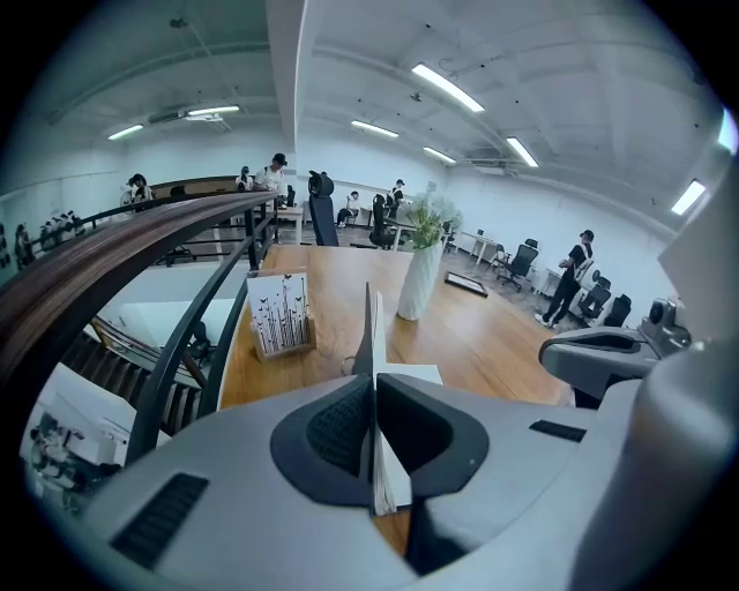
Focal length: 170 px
Q: Which sits closer to the camera, the spot at pixel x=426, y=376 or the spot at pixel x=450, y=276, in this frame?
A: spot at pixel x=426, y=376
Q: Which sits closer to the camera, the spot at pixel x=479, y=255 or the spot at pixel x=438, y=391, in this frame?
A: spot at pixel x=438, y=391
Q: Which sits closer to the camera, the spot at pixel x=222, y=247 or the spot at pixel x=380, y=159, in this frame?
A: spot at pixel x=222, y=247
Q: how far away is the spot at pixel x=467, y=323 from the camera in this shot
Answer in m. Leave out the unit.
A: 0.477
Q: What distance separates the spot at pixel x=222, y=247 from the spot at pixel x=438, y=391, in m? Leave out the unit.
A: 3.062
